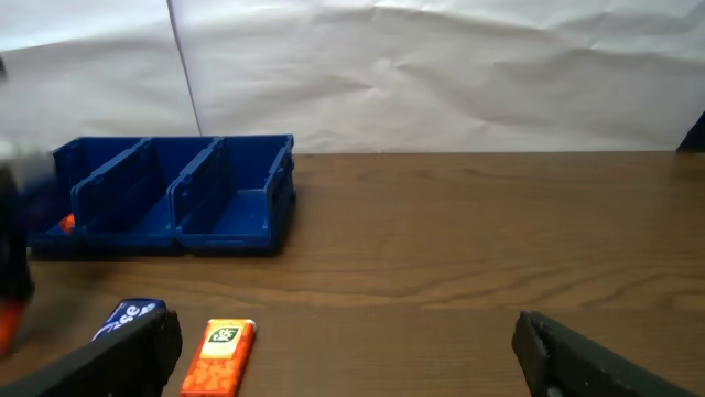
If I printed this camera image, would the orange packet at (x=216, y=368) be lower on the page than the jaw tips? yes
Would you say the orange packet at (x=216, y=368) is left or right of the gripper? left
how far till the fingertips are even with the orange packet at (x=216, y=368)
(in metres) approximately 0.094 metres
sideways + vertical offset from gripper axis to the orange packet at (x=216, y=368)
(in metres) 0.098 metres left / 0.153 metres down
